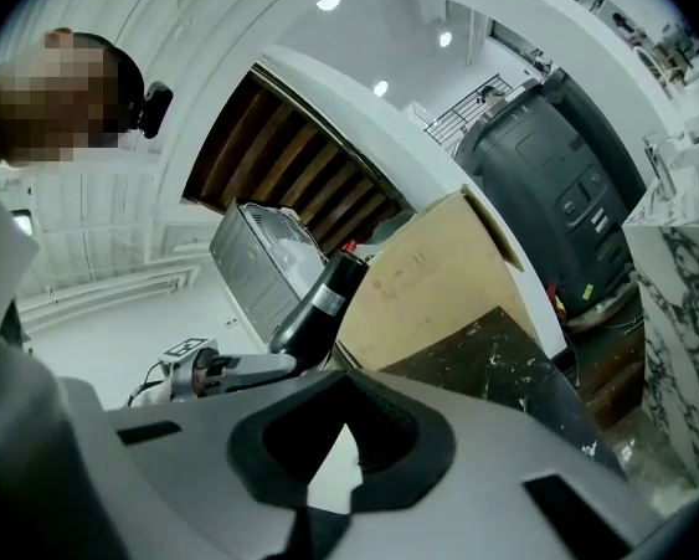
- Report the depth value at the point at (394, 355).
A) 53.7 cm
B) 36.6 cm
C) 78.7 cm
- A)
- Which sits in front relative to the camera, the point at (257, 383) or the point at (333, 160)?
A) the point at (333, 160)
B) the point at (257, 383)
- B)
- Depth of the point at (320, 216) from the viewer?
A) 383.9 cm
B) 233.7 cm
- B)
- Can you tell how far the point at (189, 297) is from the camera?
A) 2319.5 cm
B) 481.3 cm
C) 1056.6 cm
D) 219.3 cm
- D)
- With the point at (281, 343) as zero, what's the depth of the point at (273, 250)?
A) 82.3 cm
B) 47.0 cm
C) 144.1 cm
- A)
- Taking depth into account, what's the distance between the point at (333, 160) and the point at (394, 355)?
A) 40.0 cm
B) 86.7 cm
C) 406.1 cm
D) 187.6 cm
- D)
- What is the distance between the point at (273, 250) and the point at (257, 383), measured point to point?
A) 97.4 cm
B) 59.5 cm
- A)
